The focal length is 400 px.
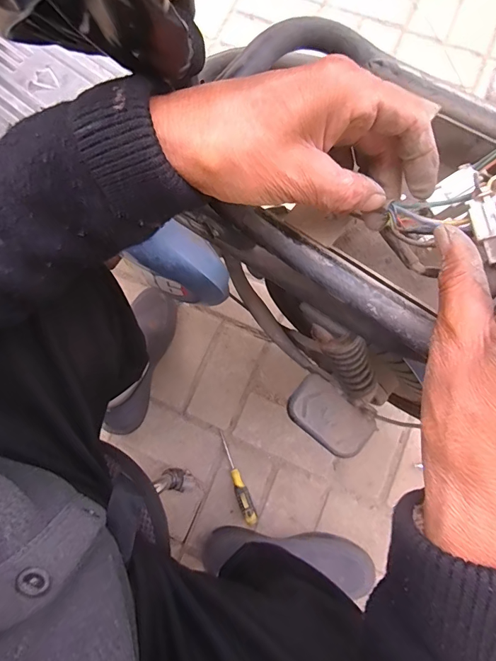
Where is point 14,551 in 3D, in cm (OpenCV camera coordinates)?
(-12.6, 11.8, 21.9)

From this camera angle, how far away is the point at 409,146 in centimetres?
19.5

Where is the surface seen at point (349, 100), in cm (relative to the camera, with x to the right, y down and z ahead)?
(4.5, -10.1, 16.8)

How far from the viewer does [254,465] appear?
755 millimetres

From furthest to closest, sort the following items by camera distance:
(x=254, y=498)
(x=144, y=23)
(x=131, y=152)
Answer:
(x=254, y=498)
(x=131, y=152)
(x=144, y=23)

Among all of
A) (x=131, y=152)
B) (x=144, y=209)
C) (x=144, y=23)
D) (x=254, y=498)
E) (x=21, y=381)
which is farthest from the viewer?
(x=254, y=498)

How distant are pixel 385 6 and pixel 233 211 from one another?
103.9cm

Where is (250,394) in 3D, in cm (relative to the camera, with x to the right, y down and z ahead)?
(0.3, 12.1, 77.6)

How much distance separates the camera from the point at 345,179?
0.635 ft

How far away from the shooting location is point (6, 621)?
0.181 m

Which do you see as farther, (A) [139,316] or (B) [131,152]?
(A) [139,316]

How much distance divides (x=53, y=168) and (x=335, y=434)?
0.443 metres

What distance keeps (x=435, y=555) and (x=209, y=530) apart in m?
0.641

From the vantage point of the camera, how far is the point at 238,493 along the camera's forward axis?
0.731 metres

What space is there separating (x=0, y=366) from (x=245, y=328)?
19.57 inches

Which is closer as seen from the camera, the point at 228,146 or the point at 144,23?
the point at 144,23

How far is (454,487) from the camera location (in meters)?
0.174

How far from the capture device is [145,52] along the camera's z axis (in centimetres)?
15.5

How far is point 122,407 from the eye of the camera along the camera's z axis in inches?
26.76

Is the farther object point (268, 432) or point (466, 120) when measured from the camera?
point (268, 432)

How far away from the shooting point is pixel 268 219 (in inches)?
9.83

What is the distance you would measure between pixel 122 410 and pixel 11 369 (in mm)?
342
